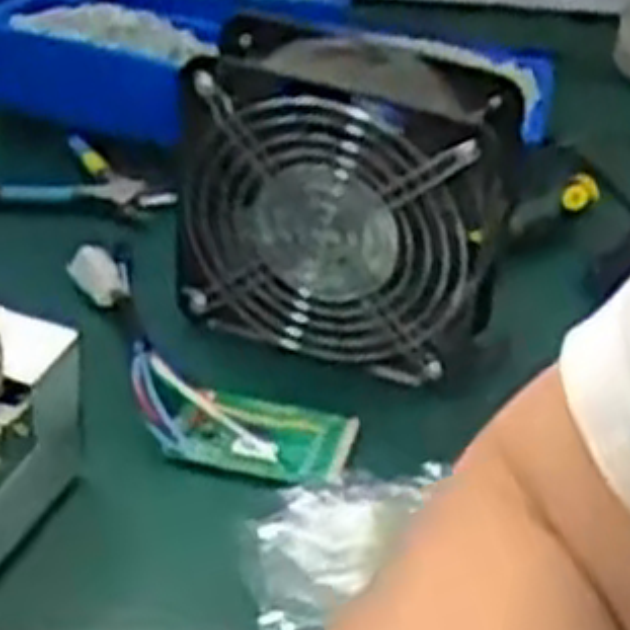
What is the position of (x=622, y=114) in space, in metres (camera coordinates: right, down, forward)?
(0.193, -0.126, 0.992)

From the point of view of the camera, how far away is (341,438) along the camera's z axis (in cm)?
72.7

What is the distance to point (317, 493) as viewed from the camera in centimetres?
69.4

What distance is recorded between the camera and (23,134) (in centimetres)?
88.2

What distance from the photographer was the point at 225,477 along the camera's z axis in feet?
2.336

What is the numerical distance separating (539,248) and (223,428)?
0.783ft

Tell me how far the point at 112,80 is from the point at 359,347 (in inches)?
9.54

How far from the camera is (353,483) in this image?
697 millimetres

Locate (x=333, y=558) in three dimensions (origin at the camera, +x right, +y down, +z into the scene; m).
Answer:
(0.008, 0.101, 0.653)

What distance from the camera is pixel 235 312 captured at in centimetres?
78.9

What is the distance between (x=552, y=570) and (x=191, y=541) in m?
0.405

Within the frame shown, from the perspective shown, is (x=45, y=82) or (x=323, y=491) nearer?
(x=323, y=491)

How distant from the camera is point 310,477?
0.705 metres

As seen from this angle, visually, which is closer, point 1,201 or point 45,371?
point 45,371

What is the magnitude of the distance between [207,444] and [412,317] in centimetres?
11.6

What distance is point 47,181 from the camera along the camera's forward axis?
2.881 feet

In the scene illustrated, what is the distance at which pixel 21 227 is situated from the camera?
2.714 feet

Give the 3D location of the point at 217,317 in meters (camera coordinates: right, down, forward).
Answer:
(-0.049, 0.001, 0.797)

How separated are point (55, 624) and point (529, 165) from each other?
37.3cm

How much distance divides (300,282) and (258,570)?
15.6cm
